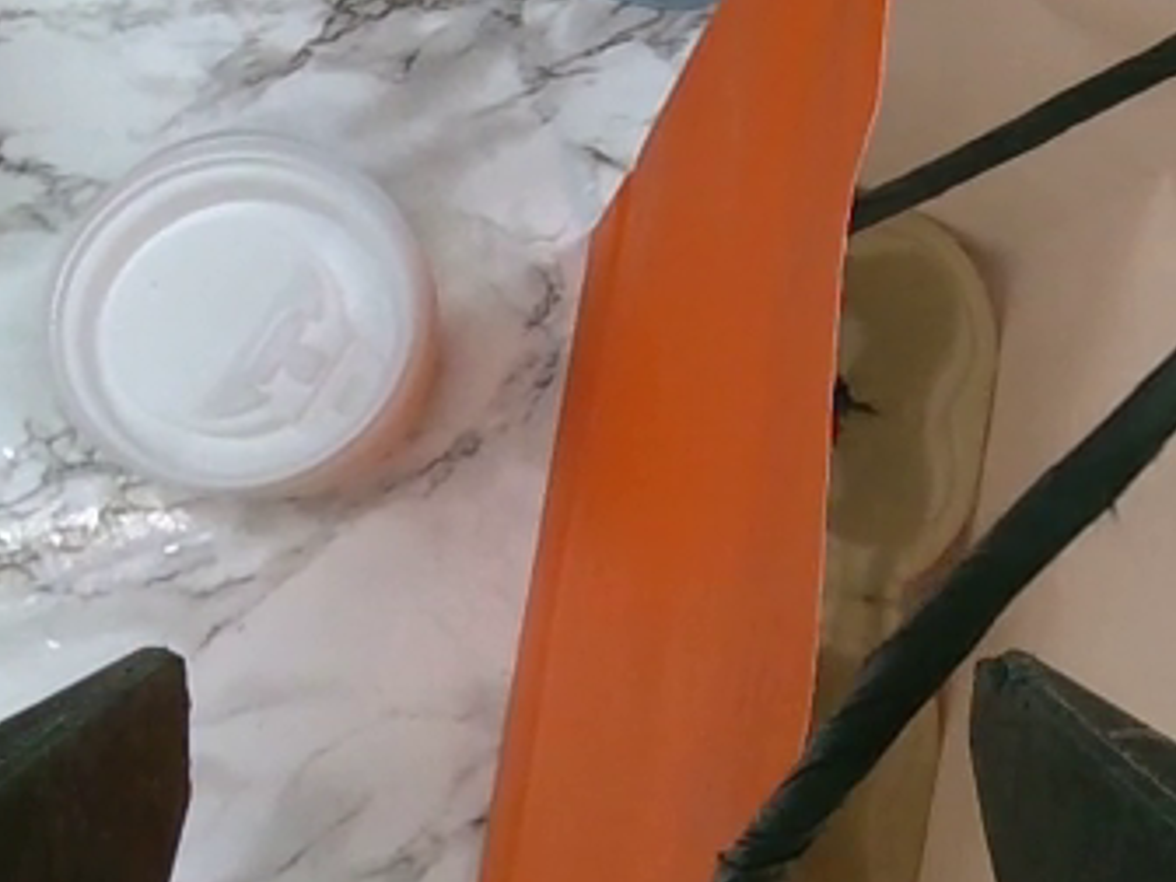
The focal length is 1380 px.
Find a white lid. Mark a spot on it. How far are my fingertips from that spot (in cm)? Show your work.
Where the fingertips would meet: pixel (580, 683), depth ≈ 14.9 cm
White lid: pixel (246, 299), depth ≈ 35.1 cm
Ahead = object depth - fingertip depth = 35.1 - 14.9 = 20.2 cm
Right of the fingertips ≈ -9.4 cm
Down from the fingertips ≈ -7.3 cm
Straight-line distance = √(ahead² + right² + down²) = √(20.2² + (-9.4)² + (-7.3)²) = 23.4 cm
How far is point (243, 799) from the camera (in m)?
0.39
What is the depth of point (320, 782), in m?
0.39
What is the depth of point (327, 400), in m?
0.35
